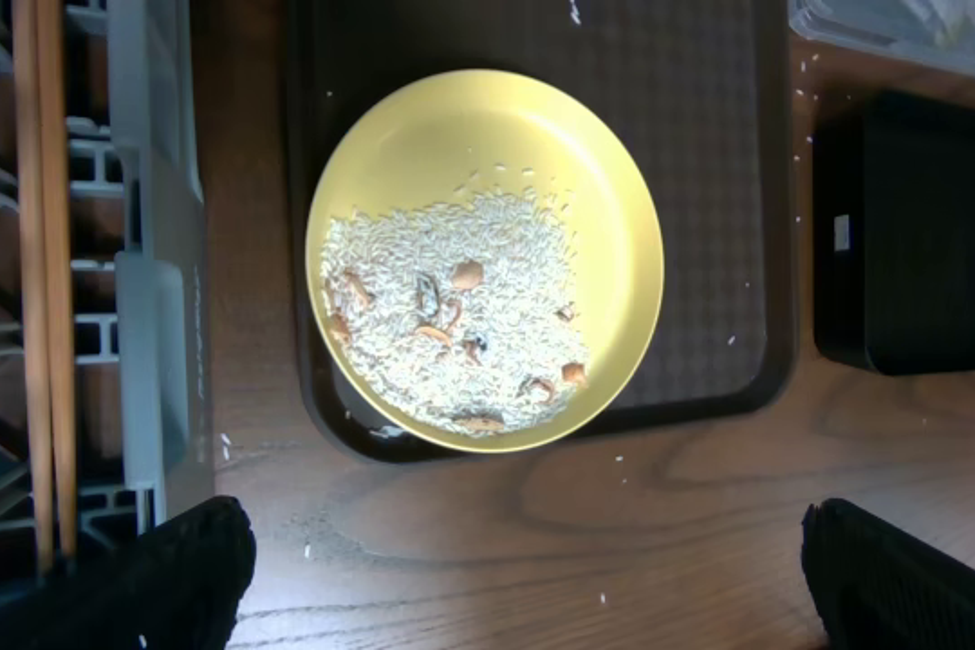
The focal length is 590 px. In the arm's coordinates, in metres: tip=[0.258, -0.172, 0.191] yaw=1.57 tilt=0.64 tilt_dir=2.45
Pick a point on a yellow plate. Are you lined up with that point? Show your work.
Yellow plate: at (468, 120)
Where the gripper would land, going straight down: (341, 406)
Offset right in the image ~ 0.058 m
Offset up in the image ~ 0.141 m
Image right, in the arm's axes = (cos(yaw), sin(yaw)) = (cos(1.57), sin(1.57)) = (0.001, 1.000)
Image up, in the arm's axes = (-sin(yaw), cos(yaw)) = (-1.000, 0.001)
Move = offset right * image right + offset up * image up = 0.058 * (0.001, 1.000) + 0.141 * (-1.000, 0.001) = (-0.141, 0.058) m
Target = tip + move = (0.258, -0.172) + (-0.141, 0.058) = (0.117, -0.114) m
Distance to move = sqrt((-0.141)**2 + 0.058**2) = 0.152 m
Lined up (within 0.02 m)? 0.152 >= 0.02, so no
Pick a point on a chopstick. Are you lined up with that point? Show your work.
Chopstick: at (35, 318)
Where the gripper would land, going straight down: (341, 406)
Offset right in the image ~ -0.111 m
Offset up in the image ~ 0.038 m
Image right, in the arm's axes = (cos(yaw), sin(yaw)) = (cos(1.57), sin(1.57)) = (0.001, 1.000)
Image up, in the arm's axes = (-sin(yaw), cos(yaw)) = (-1.000, 0.001)
Move = offset right * image right + offset up * image up = -0.111 * (0.001, 1.000) + 0.038 * (-1.000, 0.001) = (-0.038, -0.111) m
Target = tip + move = (0.258, -0.172) + (-0.038, -0.111) = (0.220, -0.283) m
Distance to move = sqrt((-0.038)**2 + (-0.111)**2) = 0.117 m
Lined up (within 0.02 m)? 0.117 >= 0.02, so no
